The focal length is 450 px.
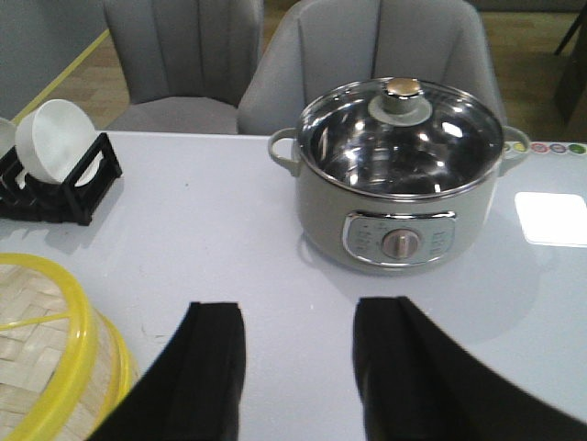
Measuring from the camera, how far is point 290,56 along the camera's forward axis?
0.852 metres

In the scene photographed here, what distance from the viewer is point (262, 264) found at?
58.7 cm

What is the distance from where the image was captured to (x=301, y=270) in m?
0.576

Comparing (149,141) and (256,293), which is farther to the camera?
(149,141)

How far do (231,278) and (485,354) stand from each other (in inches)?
11.91

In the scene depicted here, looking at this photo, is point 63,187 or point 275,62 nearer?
point 63,187

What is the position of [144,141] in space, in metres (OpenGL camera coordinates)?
(-0.257, 0.119, -0.798)

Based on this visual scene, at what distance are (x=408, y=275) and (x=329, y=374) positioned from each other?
165mm

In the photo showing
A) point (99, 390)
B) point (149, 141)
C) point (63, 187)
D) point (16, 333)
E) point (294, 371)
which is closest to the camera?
point (16, 333)

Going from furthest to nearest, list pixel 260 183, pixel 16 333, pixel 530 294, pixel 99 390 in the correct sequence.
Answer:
1. pixel 260 183
2. pixel 530 294
3. pixel 99 390
4. pixel 16 333

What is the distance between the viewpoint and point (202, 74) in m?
1.457

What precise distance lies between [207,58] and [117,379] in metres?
1.180

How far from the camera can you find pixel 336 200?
1.606 feet

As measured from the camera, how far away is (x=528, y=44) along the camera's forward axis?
282.9cm

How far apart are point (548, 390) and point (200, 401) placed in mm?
484

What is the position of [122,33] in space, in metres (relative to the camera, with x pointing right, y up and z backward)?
(-0.496, 0.519, -1.342)

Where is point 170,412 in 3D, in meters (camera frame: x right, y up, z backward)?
(-0.020, -0.033, -0.075)

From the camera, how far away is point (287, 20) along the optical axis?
856mm

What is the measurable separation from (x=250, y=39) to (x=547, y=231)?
35.51 inches

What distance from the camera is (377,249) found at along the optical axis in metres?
0.495

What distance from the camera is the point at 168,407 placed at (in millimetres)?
76

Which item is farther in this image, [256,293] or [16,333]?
[256,293]

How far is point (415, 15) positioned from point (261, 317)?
24.07 inches
